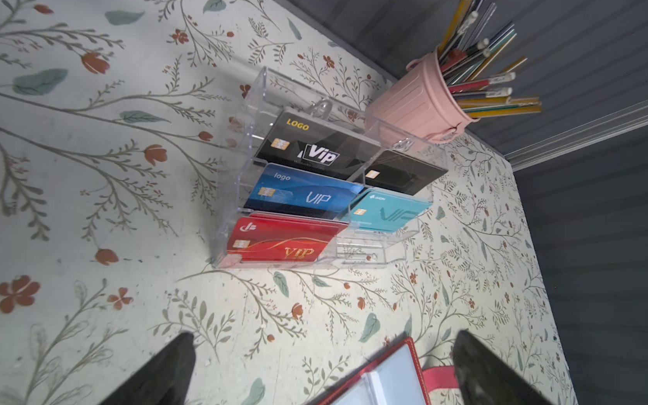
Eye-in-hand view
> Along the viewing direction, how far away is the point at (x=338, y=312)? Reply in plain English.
The distance from the camera to the point at (x=338, y=312) is 10 inches.
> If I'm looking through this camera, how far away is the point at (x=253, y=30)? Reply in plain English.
Measured from the camera, the point at (x=253, y=30) is 11 inches away.
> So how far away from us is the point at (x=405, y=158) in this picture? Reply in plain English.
From the viewpoint of this photo, the point at (x=405, y=158) is 9 inches away.
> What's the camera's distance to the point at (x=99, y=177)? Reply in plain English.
The camera sees the point at (x=99, y=177) at a depth of 7 inches.
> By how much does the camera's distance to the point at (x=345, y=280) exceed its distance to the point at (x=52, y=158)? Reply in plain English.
Depth-wise, the point at (x=345, y=280) exceeds the point at (x=52, y=158) by 4 inches.
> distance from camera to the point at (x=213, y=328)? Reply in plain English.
The point at (x=213, y=328) has a depth from the camera of 7 inches.
